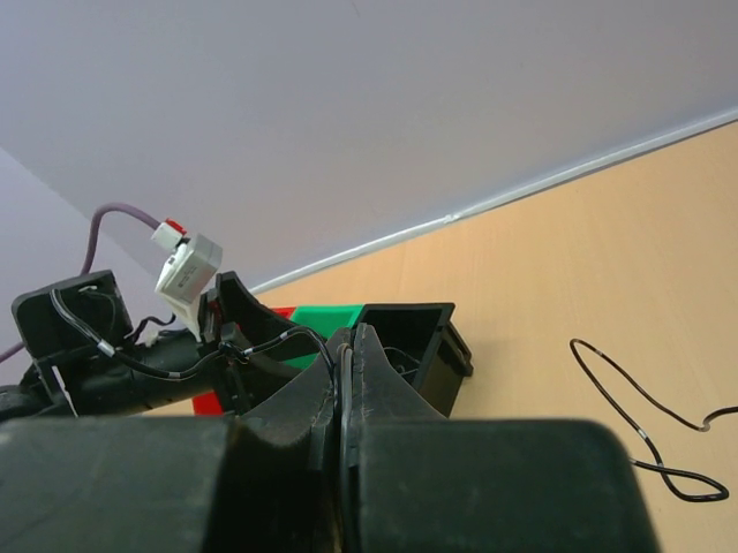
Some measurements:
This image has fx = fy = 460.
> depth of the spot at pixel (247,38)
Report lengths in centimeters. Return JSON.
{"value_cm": 59}
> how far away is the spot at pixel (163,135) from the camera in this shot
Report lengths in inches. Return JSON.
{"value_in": 28}
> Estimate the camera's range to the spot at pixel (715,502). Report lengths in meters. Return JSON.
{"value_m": 0.30}
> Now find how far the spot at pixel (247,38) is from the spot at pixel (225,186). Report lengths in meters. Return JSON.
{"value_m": 0.25}
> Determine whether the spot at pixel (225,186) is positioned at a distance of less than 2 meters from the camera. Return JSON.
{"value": true}
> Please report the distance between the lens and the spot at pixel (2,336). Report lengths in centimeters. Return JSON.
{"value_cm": 70}
